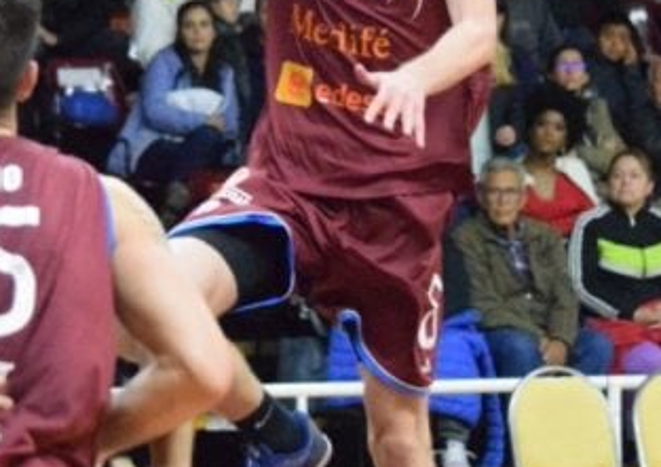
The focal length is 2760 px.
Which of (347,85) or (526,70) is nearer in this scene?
(347,85)

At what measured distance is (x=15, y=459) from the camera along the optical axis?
454cm

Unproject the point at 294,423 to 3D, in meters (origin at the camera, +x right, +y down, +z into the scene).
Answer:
(-0.09, 0.48, 7.07)

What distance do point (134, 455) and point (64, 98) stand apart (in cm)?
247

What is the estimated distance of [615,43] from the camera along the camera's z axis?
50.6 feet

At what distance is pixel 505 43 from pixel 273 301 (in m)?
8.52

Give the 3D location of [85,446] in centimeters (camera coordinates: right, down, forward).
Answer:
(-41, 36, 470)

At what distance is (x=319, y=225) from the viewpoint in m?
7.17

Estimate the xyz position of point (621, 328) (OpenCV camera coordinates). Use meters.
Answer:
(1.42, 0.46, 13.46)

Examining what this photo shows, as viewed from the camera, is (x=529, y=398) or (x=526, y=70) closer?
(x=529, y=398)

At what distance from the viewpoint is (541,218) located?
46.3ft

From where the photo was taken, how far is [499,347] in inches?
518

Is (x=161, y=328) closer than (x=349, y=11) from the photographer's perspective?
Yes

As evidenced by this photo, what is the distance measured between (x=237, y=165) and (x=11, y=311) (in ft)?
30.7

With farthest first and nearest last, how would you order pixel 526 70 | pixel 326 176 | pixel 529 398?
pixel 526 70 > pixel 529 398 > pixel 326 176

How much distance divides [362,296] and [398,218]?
23 centimetres

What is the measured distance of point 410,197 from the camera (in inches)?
286

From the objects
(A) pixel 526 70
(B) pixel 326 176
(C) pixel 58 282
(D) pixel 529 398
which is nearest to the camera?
(C) pixel 58 282

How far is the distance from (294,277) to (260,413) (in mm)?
411

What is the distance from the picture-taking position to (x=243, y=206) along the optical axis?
281 inches

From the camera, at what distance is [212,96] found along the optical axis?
13975mm

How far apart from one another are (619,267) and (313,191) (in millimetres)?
6535

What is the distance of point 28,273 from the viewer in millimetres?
4522
